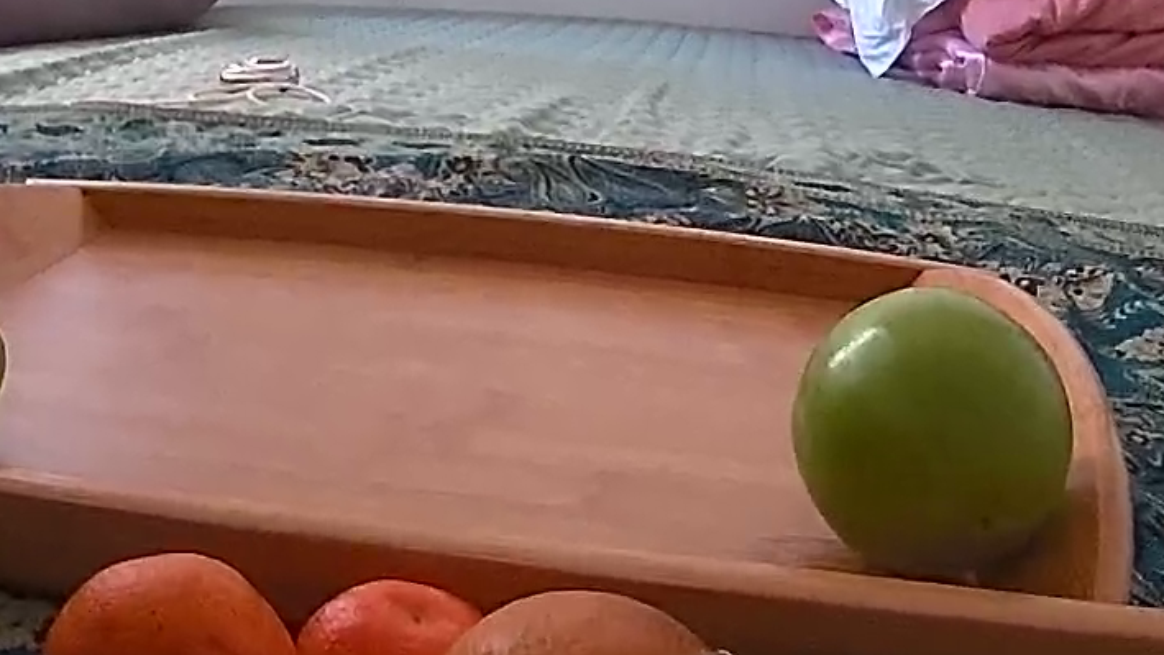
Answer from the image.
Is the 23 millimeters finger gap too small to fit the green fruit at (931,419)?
Yes
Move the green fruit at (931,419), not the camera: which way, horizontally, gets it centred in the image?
Left
